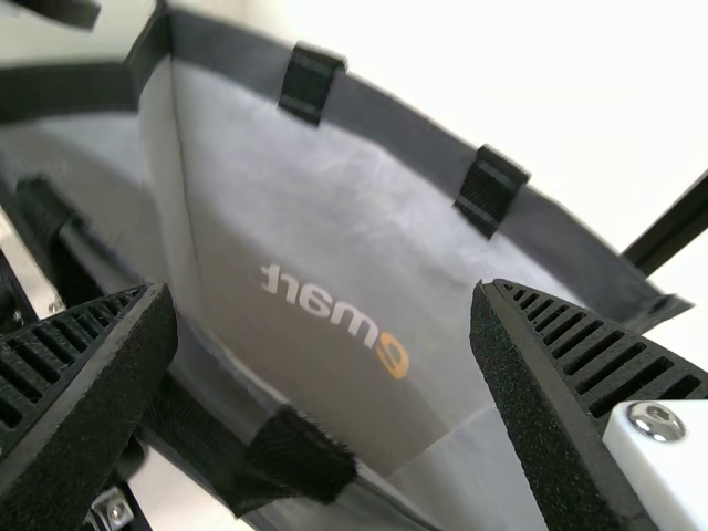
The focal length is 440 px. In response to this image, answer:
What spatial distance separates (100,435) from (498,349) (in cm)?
8.2

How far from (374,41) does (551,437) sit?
2.421ft

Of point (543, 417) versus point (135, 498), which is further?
point (135, 498)

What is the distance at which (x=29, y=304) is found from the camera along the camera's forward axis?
531 mm

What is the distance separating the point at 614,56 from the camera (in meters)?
0.462

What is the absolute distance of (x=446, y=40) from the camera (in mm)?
601

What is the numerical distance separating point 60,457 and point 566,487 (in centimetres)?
7.8

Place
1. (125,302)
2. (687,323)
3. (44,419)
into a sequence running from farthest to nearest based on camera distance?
1. (687,323)
2. (125,302)
3. (44,419)

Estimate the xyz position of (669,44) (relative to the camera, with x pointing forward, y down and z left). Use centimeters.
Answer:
(42.4, -21.7, -31.1)

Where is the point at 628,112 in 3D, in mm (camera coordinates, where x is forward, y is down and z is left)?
(477, -169, -304)

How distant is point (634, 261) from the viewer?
55.5cm

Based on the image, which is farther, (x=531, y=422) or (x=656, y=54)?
(x=656, y=54)

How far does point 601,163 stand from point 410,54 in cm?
31.9

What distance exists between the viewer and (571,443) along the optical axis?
65 mm

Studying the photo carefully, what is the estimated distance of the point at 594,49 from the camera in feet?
1.551

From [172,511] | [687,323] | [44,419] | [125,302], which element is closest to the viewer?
[44,419]

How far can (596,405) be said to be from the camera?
2.84 inches

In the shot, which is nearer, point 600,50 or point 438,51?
point 600,50

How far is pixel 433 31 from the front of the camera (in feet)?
2.004

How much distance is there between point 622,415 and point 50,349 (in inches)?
3.97

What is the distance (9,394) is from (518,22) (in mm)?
603

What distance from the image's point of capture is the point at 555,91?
1.722 feet

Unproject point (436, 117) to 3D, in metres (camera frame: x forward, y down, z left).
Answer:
(0.681, -0.231, -0.128)
